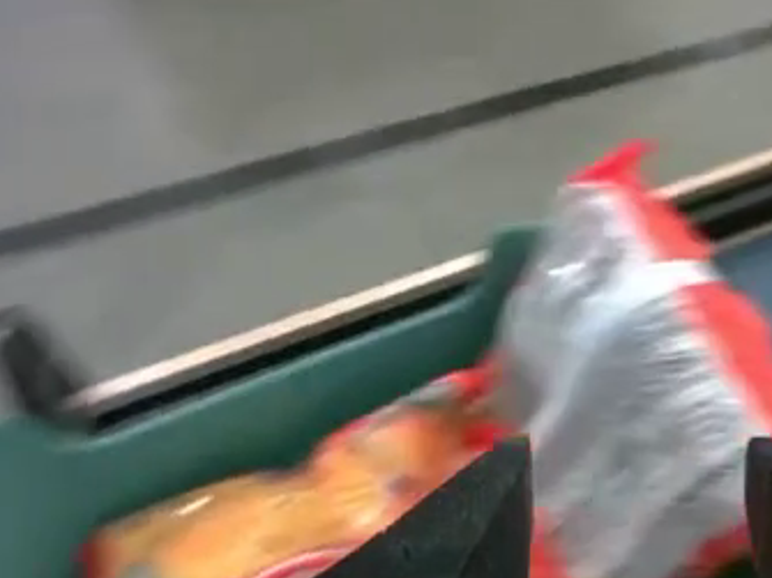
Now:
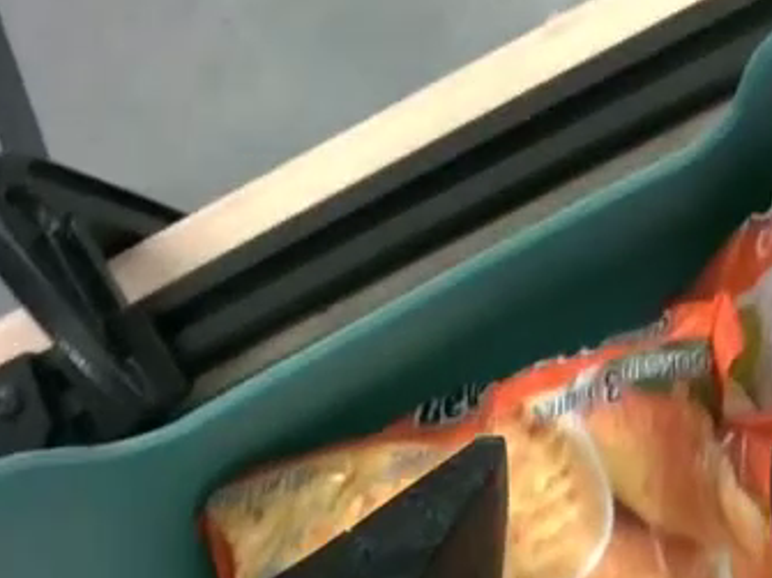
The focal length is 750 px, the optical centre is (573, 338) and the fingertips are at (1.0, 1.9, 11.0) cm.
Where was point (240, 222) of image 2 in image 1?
[157, 372]
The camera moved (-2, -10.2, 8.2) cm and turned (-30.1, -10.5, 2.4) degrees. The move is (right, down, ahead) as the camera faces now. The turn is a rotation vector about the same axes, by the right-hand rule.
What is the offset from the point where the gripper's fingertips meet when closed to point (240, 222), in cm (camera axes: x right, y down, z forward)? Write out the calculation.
Match in image 1: (157, 372)
Lens distortion: small
Without the rotation = (157, 372) rotated by (30.1, 10.5, -2.4) degrees = (282, -22)
Shift in y = -22 - 222 = -244 px
Pixels from centre = -22 - 338 = -360 px
Depth = (focal length · move down - pixels from centre · move ahead) / shift = (750 · (-10.2) - (-360) · 8.2) / (-244) = (-7650 - (-2952)) / (-244) = -4698 / (-244) = 19.3 cm
Right of the camera = (x - centre x) · depth / focal length = (240 - 573) · 19.3 / 750 = -8.6 cm
Down from the camera = (y - centre y) · depth / focal length = (222 - 338) · 19.3 / 750 = -3.0 cm
From the fingertips = (right, down, depth) - fingertips = (-8.6, -3.0, 19.3) - (1.0, 1.9, 11.0) = (-9.6, -4.9, 8.3) cm
Would closing now pinch that exact spot? no
